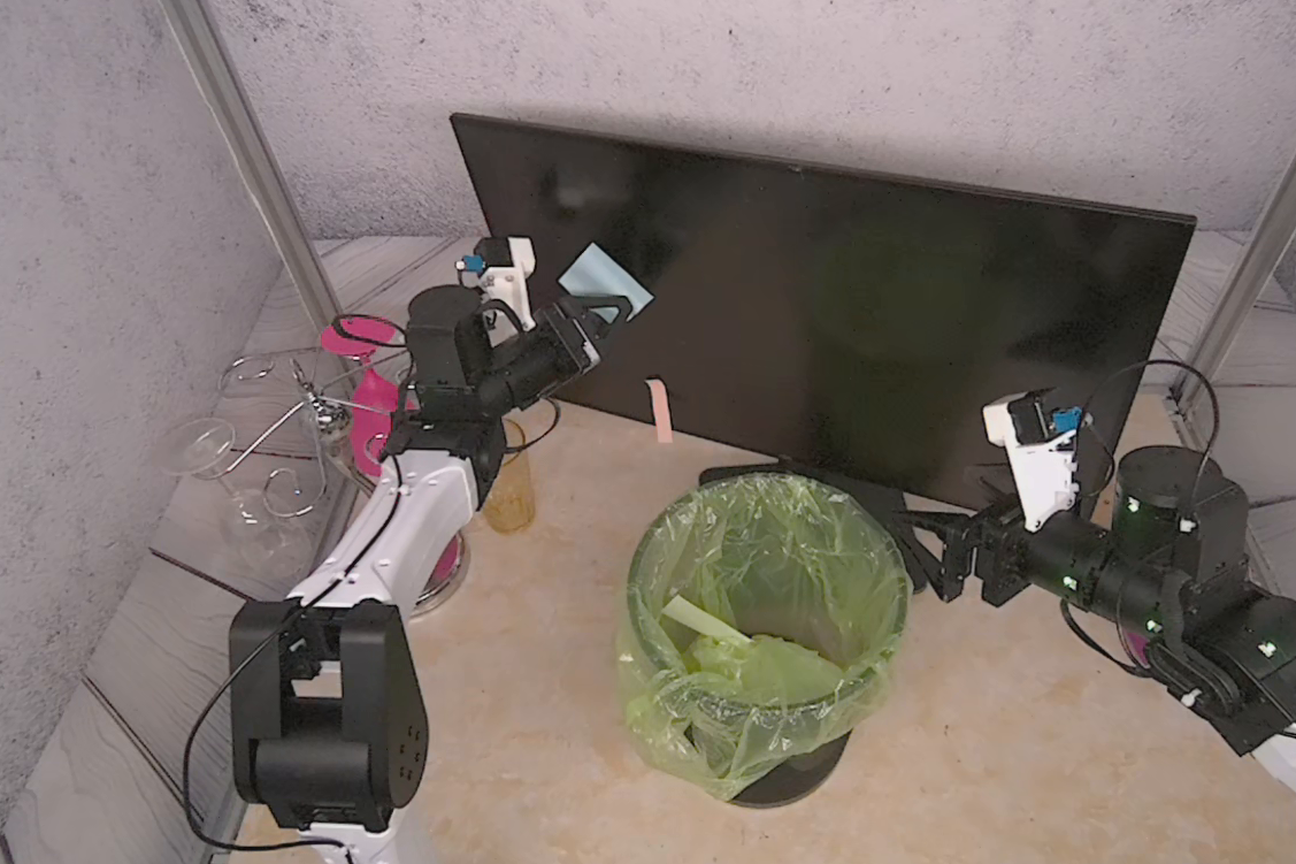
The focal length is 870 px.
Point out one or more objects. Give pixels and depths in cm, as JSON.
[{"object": "small pink strip note", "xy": [662, 417], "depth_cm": 93.1}]
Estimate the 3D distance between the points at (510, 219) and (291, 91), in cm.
31.9
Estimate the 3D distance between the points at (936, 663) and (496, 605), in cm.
50.9
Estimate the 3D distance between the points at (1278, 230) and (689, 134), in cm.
70.7
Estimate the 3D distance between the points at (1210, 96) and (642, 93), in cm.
61.7
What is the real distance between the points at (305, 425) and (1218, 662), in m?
0.782
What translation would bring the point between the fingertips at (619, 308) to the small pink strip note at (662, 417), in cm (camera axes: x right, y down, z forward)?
3.7, 10.2, 8.1
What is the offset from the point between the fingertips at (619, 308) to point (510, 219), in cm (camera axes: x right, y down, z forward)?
-10.6, -8.6, -0.5
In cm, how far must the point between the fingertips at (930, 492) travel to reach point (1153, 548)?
20.0
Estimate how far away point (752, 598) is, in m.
0.890
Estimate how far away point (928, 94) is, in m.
0.940
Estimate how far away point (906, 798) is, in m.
0.873
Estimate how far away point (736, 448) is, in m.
0.955
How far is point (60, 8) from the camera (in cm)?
70.8
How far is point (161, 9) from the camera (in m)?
0.838
